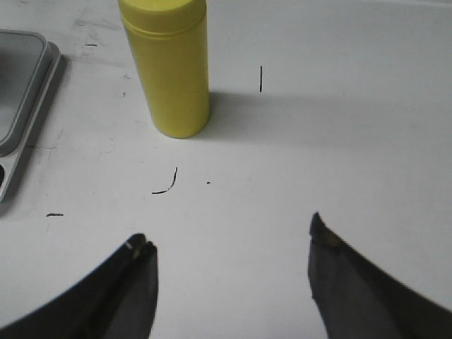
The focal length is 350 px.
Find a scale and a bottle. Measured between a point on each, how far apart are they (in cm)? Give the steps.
Scale: at (29, 58), depth ≈ 36.4 cm
Bottle: at (165, 30), depth ≈ 23.9 cm
Offset in the image plane ≈ 16.3 cm
Depth offset = 36.4 - 23.9 = 12.5 cm
Total distance = √(offset in the image plane² + depth offset²) = √(16.3² + 12.5²) = 20.5 cm
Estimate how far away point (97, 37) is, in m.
0.428
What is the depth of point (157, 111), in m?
0.330
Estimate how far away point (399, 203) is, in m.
0.340
